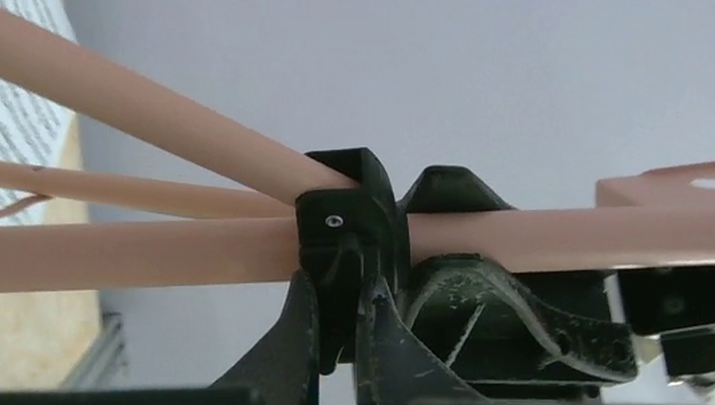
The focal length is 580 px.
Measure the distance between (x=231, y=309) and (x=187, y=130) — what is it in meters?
0.709

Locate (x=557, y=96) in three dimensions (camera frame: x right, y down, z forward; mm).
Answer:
(272, -144, 794)

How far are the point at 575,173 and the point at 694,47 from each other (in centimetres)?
23.4

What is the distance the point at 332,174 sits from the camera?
151 millimetres

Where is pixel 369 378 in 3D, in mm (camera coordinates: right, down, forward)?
(2, 25, 82)

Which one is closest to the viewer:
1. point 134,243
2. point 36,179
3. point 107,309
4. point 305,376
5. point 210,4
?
point 305,376

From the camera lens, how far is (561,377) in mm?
210

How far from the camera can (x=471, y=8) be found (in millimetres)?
760

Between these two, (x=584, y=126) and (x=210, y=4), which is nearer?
(x=210, y=4)

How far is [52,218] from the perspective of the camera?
1.925 ft

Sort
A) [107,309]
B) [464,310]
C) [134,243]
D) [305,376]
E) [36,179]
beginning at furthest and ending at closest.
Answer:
[107,309], [36,179], [464,310], [134,243], [305,376]

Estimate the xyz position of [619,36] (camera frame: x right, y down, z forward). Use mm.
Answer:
(353, -224, 788)

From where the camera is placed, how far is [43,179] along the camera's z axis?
0.904 ft

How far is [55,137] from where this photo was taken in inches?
23.50

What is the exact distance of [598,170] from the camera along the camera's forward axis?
2.691ft

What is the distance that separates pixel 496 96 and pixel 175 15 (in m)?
0.430

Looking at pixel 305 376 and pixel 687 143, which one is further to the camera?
pixel 687 143

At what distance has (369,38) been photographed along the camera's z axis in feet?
2.468

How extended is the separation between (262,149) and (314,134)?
2.071 feet

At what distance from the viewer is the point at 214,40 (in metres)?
0.730

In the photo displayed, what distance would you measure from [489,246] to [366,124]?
612mm

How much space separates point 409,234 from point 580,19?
28.40 inches

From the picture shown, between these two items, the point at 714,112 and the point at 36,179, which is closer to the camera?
the point at 36,179
